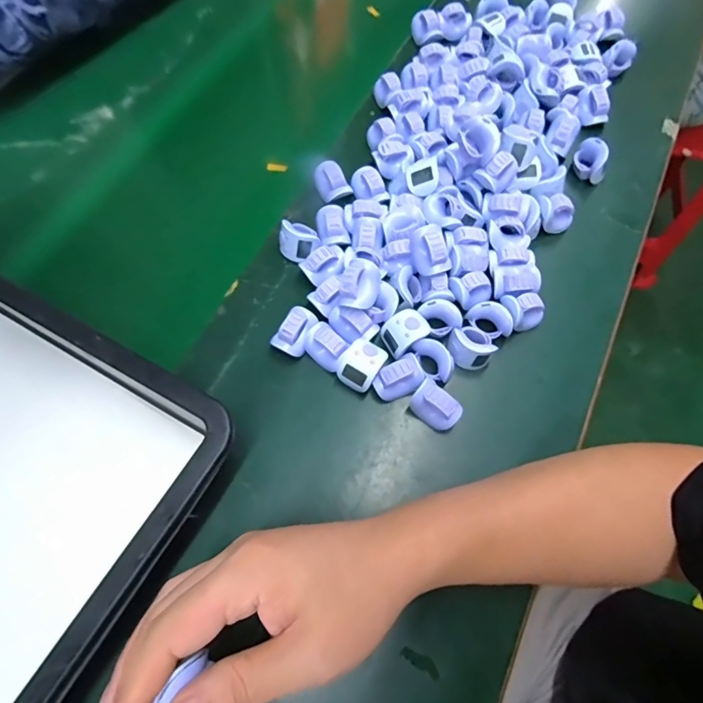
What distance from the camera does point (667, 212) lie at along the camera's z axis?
1.319 meters

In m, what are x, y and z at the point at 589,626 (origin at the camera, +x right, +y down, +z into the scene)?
(0.210, 0.243, 0.369)

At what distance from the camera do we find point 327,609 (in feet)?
0.639

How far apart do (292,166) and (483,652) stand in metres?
0.797

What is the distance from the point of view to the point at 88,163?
63.7 centimetres

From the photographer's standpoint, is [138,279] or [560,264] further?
[138,279]

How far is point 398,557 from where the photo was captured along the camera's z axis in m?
0.223

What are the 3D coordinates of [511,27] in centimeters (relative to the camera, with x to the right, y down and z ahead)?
(18.9, -38.2, 51.9)

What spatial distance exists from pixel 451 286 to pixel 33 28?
21.61 inches

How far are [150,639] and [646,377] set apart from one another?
130.0cm

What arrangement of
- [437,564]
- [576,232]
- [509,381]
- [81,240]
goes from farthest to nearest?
[81,240] → [576,232] → [509,381] → [437,564]

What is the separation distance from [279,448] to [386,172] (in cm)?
29.5

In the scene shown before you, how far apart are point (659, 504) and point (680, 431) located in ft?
3.403

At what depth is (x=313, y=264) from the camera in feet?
1.282

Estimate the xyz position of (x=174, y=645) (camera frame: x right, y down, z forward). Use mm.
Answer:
(-76, 127, 185)

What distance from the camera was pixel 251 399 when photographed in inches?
14.64

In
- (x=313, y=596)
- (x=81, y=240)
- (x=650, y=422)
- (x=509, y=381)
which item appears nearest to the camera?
(x=313, y=596)

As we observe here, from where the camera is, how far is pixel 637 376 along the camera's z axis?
113.6 cm

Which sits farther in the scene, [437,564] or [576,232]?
[576,232]

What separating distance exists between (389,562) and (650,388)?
47.02 inches

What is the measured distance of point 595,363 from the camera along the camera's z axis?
1.243ft

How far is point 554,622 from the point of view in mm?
396

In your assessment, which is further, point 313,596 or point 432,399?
point 432,399
